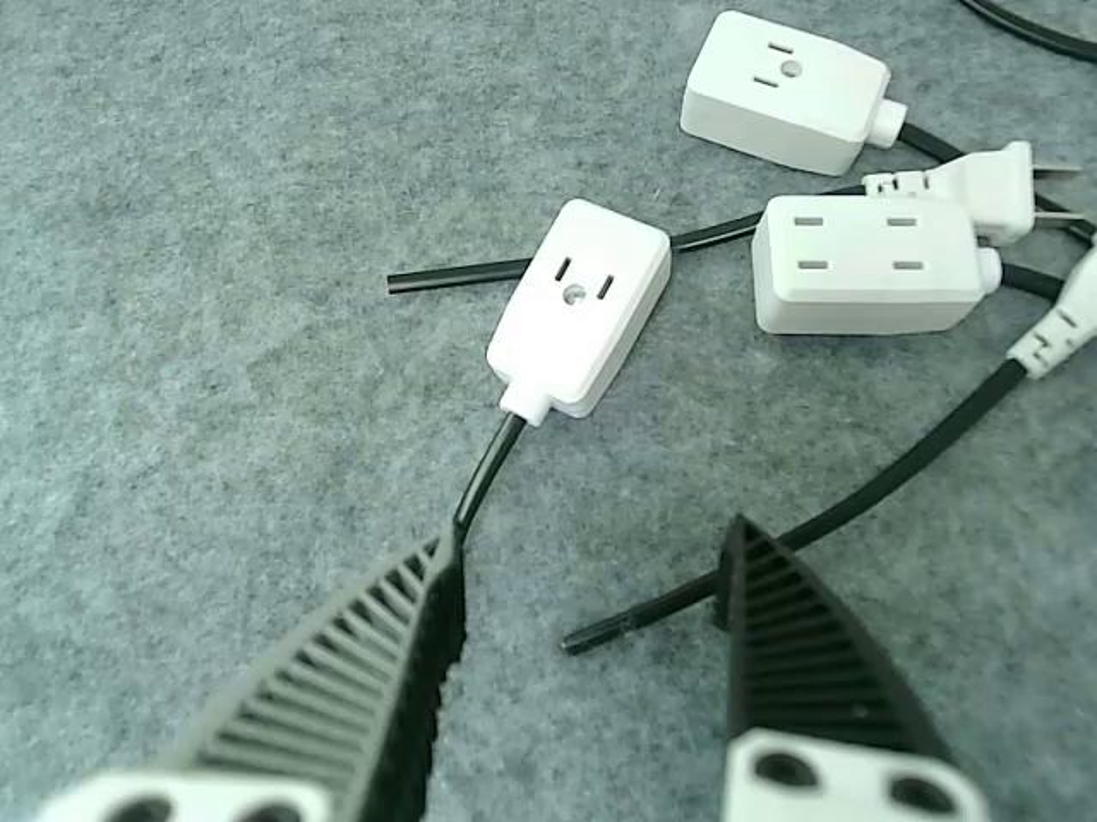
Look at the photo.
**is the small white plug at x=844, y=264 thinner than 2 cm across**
No.

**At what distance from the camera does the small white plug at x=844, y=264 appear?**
18.3 cm.

